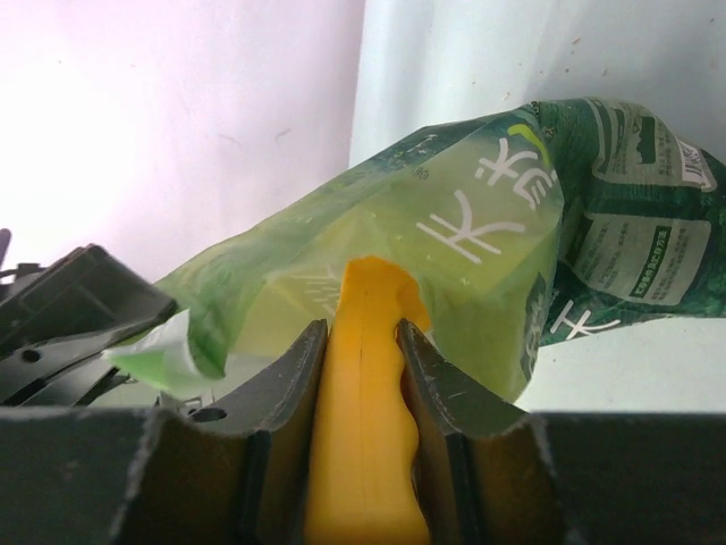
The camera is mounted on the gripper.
> Does the spot at pixel (575, 327) or the yellow scoop at (361, 455) sit farther from the camera?
The spot at pixel (575, 327).
> Tell which is farther away: the spot at pixel (419, 459) or the spot at pixel (20, 31).
The spot at pixel (20, 31).
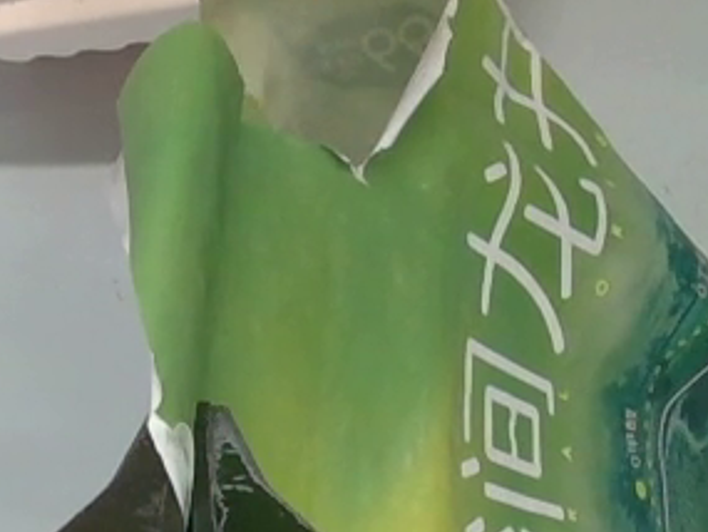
> Does the spot at pixel (83, 495) or the bag at (468, 349) sit farther from the camera?
The spot at pixel (83, 495).
> Tell which is farther away: the spot at pixel (16, 443) or the spot at pixel (212, 113).
The spot at pixel (16, 443).
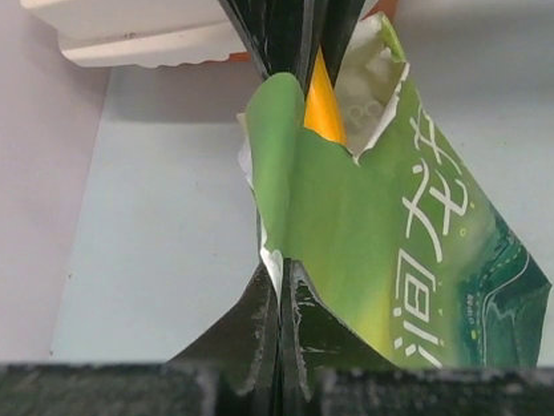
> Does the spot at pixel (55, 274) or the spot at pixel (279, 19) sit farther from the camera?
The spot at pixel (55, 274).
> Tell which is farther away: the spot at pixel (168, 343) or the spot at pixel (342, 59).
The spot at pixel (168, 343).
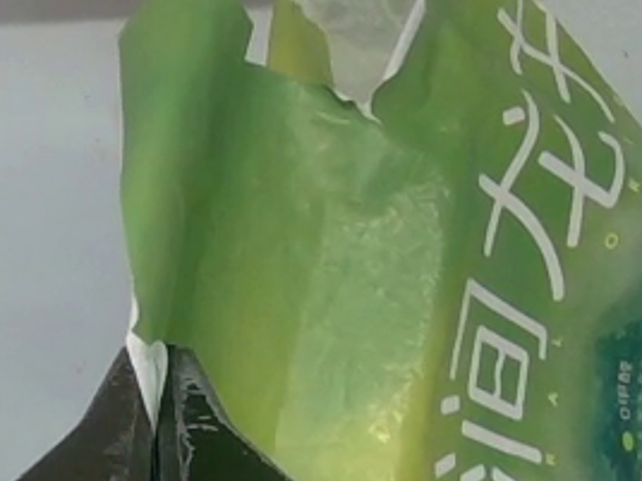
> Does the bag at (473, 300) or the spot at pixel (202, 312) sit farther from the camera?
The bag at (473, 300).
> Tell which is farther away: the spot at pixel (468, 274) or the spot at pixel (604, 319).
The spot at pixel (604, 319).
